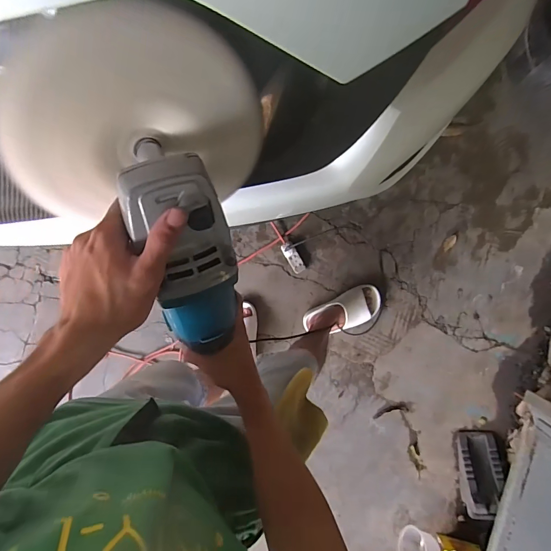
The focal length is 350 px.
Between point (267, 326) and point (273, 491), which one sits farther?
point (267, 326)

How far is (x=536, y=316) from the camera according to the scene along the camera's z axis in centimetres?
112.7

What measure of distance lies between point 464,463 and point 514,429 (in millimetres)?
198

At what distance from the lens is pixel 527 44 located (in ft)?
3.334

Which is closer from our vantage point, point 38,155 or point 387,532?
point 38,155

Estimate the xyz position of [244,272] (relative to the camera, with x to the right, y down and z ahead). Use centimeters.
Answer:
(-10.5, -0.9, 121.8)

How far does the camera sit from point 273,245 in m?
1.197

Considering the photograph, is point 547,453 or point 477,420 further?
point 477,420

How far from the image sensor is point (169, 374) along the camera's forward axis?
2.413ft

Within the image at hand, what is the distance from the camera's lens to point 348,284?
1.186 meters

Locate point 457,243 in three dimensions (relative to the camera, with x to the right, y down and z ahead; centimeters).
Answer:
(59.4, -10.6, 115.2)

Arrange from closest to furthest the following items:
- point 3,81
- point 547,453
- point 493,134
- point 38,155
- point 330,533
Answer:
point 3,81 < point 38,155 < point 330,533 < point 547,453 < point 493,134

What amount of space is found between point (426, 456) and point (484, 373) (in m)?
0.338

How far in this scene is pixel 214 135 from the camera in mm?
346

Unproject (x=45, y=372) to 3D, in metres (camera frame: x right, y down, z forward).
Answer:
(-0.169, 0.072, 0.260)

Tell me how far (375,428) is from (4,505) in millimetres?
1085

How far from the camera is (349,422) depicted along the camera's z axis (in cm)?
117.5

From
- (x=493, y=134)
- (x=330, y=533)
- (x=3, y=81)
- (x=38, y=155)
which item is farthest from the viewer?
(x=493, y=134)

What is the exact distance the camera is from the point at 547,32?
0.970m

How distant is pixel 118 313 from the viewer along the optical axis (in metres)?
0.274

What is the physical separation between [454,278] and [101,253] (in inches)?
44.94

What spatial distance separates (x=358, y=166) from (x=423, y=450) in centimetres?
102.0

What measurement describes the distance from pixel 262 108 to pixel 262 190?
1.200ft
